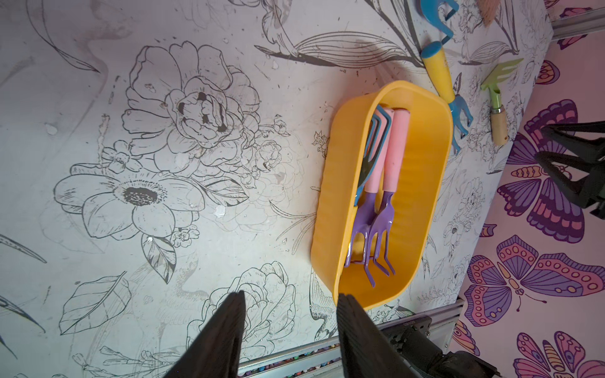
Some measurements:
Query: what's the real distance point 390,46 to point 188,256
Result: 33.1cm.
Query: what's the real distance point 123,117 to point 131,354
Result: 20.3cm.
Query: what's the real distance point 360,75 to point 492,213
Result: 61.5cm.
